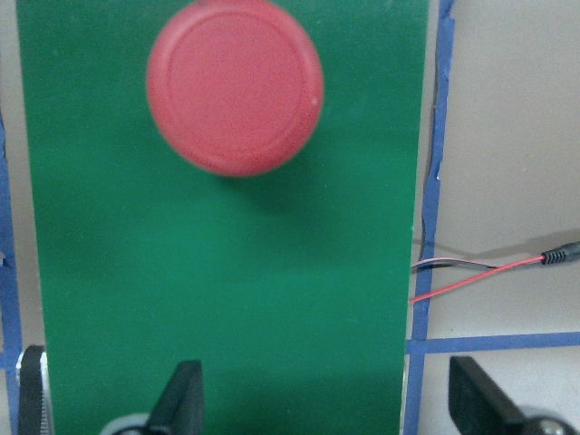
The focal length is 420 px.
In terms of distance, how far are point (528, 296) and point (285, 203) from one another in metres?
0.193

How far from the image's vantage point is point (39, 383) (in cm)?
19.6

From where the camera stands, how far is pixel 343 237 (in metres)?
0.174

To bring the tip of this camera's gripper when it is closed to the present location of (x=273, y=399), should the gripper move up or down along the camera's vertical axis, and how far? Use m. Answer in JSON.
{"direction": "down", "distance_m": 0.021}

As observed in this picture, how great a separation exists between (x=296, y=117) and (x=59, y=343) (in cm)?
12.9

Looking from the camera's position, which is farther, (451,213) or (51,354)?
(451,213)

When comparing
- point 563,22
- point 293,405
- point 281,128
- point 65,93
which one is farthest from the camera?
point 563,22

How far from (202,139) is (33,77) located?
7.5 cm

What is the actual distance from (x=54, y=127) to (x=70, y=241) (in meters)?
0.042

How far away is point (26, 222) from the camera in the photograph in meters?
0.228

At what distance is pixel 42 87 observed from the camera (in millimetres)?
149

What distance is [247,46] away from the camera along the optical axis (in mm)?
119

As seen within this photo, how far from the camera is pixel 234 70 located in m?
0.119

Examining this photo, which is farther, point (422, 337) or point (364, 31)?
point (422, 337)

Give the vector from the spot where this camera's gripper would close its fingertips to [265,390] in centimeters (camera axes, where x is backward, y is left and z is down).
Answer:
(-2.1, 2.3, 1.7)

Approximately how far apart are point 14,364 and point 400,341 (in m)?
0.216

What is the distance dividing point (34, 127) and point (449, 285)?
0.764 feet

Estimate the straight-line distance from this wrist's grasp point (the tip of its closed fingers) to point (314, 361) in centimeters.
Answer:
2.2

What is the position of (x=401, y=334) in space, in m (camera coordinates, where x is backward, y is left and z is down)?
(-0.184, -0.048, 0.051)

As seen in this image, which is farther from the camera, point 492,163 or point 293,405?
point 492,163

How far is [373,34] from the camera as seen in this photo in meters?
0.163

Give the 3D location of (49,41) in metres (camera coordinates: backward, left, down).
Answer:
(-0.147, 0.085, -0.062)

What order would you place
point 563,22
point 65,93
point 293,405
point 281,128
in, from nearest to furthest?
point 281,128 < point 65,93 < point 293,405 < point 563,22

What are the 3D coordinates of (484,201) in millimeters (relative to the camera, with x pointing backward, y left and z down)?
(-255, -116, -10)

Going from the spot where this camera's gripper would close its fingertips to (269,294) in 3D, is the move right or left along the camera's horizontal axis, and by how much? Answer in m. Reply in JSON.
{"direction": "left", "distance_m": 0.021}

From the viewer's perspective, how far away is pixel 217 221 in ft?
0.546

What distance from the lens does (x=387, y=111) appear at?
0.168 m
